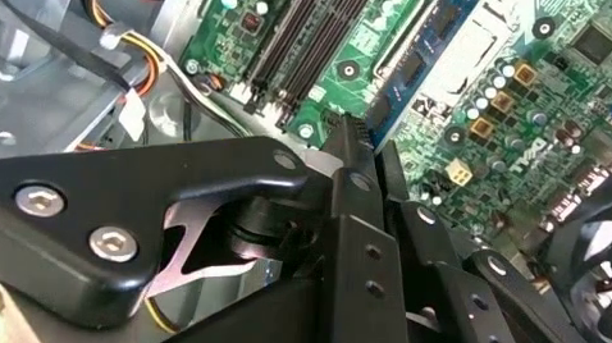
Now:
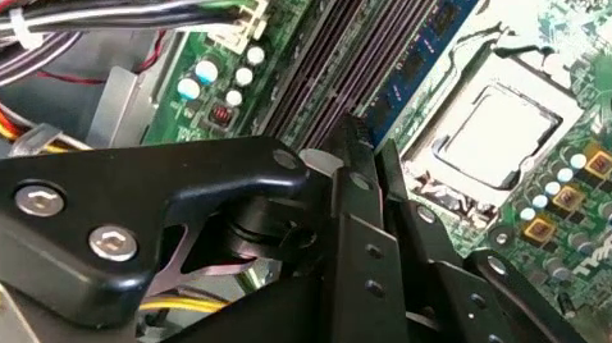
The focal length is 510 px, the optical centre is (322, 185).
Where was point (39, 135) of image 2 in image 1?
[118, 28]
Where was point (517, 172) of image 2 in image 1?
[465, 79]
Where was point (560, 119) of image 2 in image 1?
[495, 38]
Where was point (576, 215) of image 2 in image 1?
[510, 120]
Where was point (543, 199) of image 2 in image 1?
[484, 101]
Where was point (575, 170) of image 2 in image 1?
[507, 79]
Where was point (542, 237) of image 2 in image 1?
[484, 133]
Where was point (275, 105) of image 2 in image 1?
[291, 16]
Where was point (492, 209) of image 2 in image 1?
[447, 110]
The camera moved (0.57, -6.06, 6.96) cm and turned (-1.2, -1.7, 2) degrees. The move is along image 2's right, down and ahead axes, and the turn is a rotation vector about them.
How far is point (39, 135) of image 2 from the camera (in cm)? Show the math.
In image 1: (118, 28)
Lens distortion: small
Without the rotation = (118, 28) rotated by (1.2, 1.7, -2) degrees = (129, 25)
Shift in y = 25 − 135 = -110 px
Pixels from centre = 25 − 185 = -160 px
Depth = (focal length × move down − pixels from centre × move ahead) ÷ shift = (510 × (-6.06) − (-160) × 6.96) ÷ (-110) = (-3090.6 − (-1113.6)) ÷ (-110) = -1977 ÷ (-110) = 18.0 cm
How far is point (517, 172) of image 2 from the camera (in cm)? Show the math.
In image 1: (465, 79)
Lens distortion: small
Without the rotation = (465, 79) rotated by (1.2, 1.7, -2) degrees = (478, 62)
Shift in y = 62 − 172 = -110 px
Pixels from centre = 62 − 185 = -123 px
Depth = (focal length × move down − pixels from centre × move ahead) ÷ shift = (510 × (-6.06) − (-123) × 6.96) ÷ (-110) = (-3090.6 − (-856.08)) ÷ (-110) = -2234.52 ÷ (-110) = 20.3 cm
